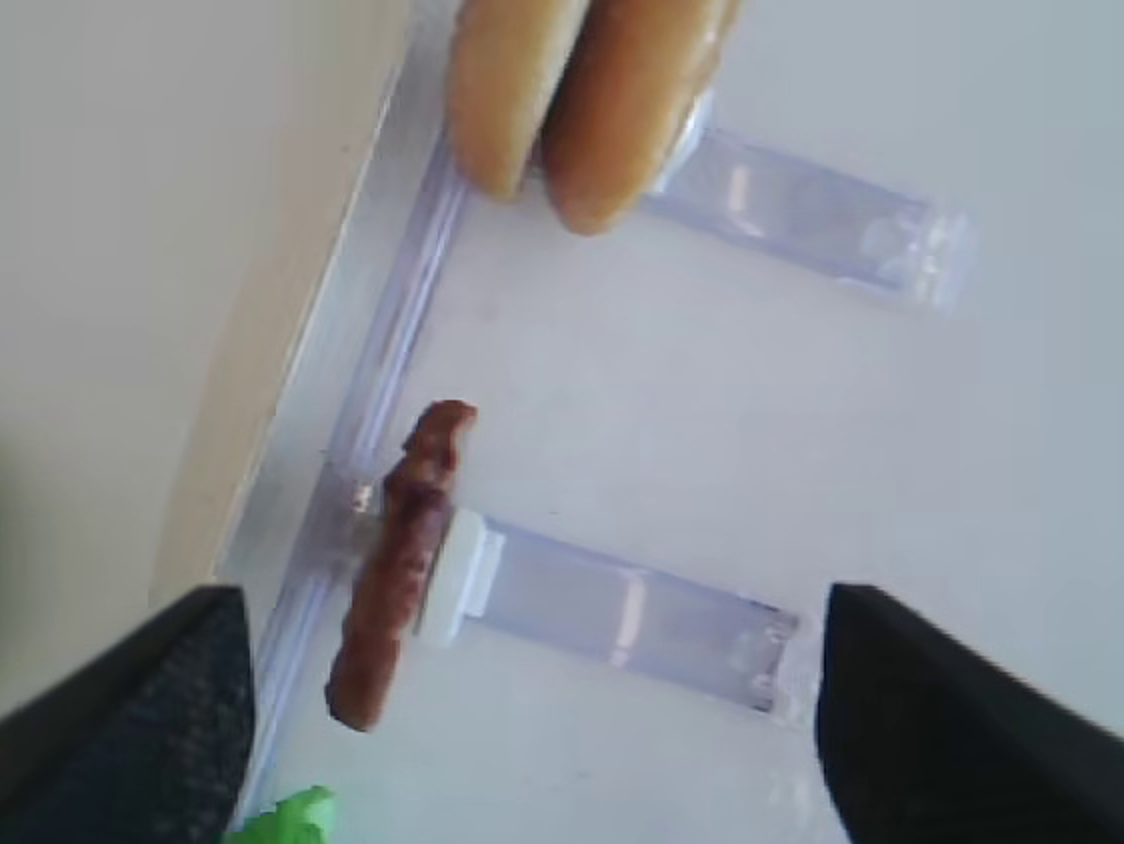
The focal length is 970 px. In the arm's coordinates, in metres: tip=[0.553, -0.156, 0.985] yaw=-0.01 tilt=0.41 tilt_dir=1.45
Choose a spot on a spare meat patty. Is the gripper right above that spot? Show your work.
Spare meat patty: pixel (395, 571)
Going straight down, the gripper lands at: (504, 540)
Offset right in the picture: about -0.027 m
Offset up in the picture: about 0.000 m
Picture right, in the arm's axes = (cos(yaw), sin(yaw)) = (cos(-0.01), sin(-0.01)) = (1.000, -0.010)
Picture up, in the arm's axes = (-sin(yaw), cos(yaw)) = (0.010, 1.000)
Move = offset right * picture right + offset up * picture up = -0.027 * (1.000, -0.010) + 0.000 * (0.010, 1.000) = (-0.027, 0.000) m
Goal = tip + move = (0.553, -0.156) + (-0.027, 0.000) = (0.526, -0.156) m
Distance to move = sqrt((-0.027)^2 + 0.000^2) = 0.027 m
Lined up (within 0.02 m)? 0.027 >= 0.02, so no
